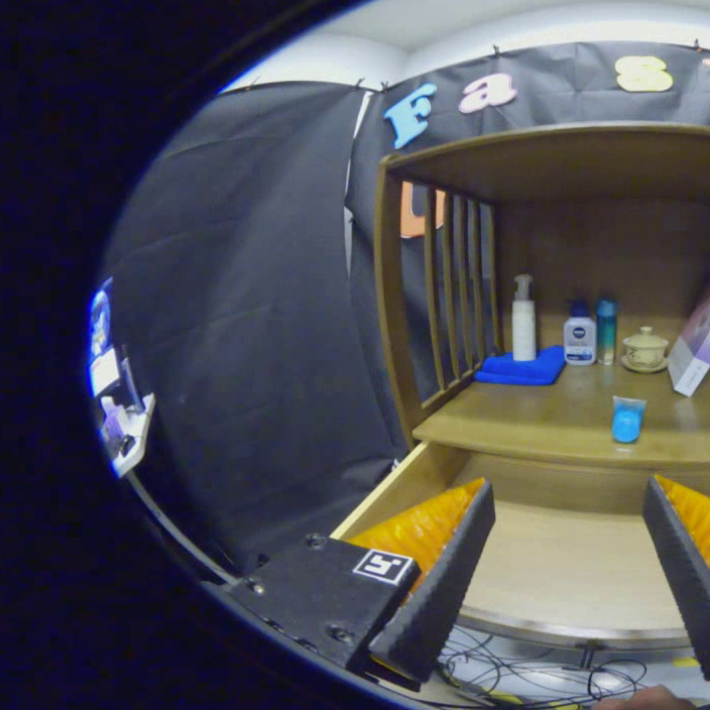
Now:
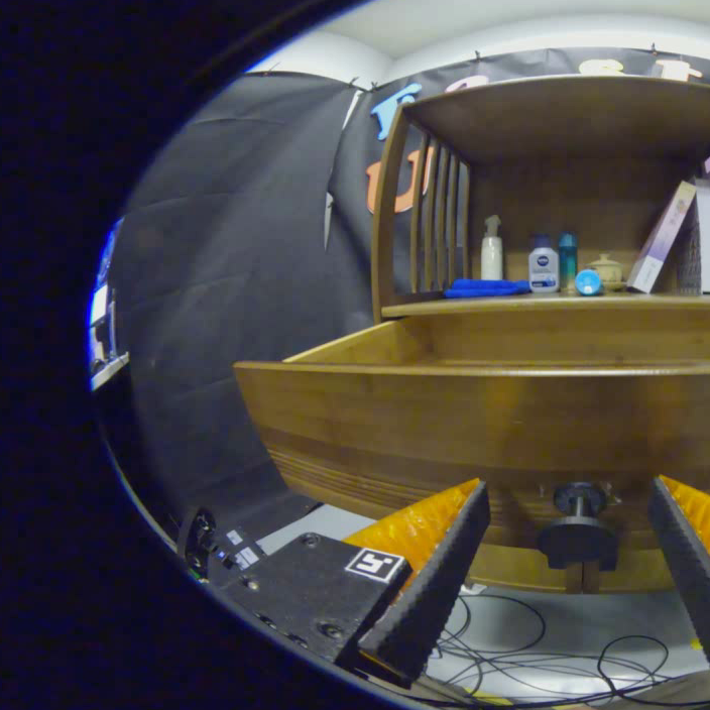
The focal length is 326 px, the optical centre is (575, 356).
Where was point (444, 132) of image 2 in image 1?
[459, 182]
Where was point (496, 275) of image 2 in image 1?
[529, 348]
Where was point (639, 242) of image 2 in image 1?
[685, 312]
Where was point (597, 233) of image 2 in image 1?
[640, 297]
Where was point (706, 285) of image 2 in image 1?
out of view
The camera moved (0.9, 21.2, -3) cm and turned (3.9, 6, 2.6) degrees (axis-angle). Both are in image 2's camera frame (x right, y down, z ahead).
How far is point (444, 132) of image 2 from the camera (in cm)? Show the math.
Match in image 1: (459, 182)
Lens distortion: too large to triangulate
Depth ≈ 41.3 cm
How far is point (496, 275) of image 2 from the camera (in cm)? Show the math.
Match in image 1: (529, 348)
Lens distortion: too large to triangulate
Depth ≈ 63.4 cm
